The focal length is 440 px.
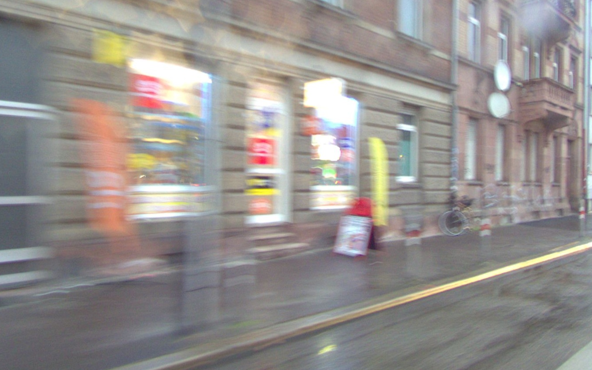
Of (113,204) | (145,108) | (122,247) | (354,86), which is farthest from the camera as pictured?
(354,86)

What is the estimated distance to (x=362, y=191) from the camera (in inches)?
394

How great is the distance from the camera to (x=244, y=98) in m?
7.57

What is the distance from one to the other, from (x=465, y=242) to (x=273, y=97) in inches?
218

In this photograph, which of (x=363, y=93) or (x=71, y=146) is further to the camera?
(x=363, y=93)

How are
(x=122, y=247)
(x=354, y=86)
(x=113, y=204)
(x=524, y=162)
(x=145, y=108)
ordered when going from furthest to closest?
(x=524, y=162) → (x=354, y=86) → (x=145, y=108) → (x=122, y=247) → (x=113, y=204)

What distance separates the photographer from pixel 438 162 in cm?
1215

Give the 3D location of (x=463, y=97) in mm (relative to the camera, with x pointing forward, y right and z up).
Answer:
(13074, 4894, 2482)

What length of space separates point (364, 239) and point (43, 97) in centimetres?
571

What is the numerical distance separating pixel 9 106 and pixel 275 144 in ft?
15.0

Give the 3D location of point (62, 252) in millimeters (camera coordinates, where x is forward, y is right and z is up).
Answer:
(5546, -3040, -854)

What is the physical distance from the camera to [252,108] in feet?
25.3

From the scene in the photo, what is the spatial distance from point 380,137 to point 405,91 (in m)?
1.53

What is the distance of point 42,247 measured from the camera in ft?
18.5

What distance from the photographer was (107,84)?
5989 mm

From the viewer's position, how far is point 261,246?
7.81 metres

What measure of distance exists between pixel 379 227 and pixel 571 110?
12.9 m

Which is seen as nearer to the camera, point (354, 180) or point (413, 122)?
point (354, 180)

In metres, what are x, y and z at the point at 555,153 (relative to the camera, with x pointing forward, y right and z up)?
(18.36, 10.50, 1.23)

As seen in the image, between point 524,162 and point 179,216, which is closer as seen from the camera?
point 179,216

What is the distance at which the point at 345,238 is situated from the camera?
851cm

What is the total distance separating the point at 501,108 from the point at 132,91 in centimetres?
1206

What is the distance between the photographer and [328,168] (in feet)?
31.7
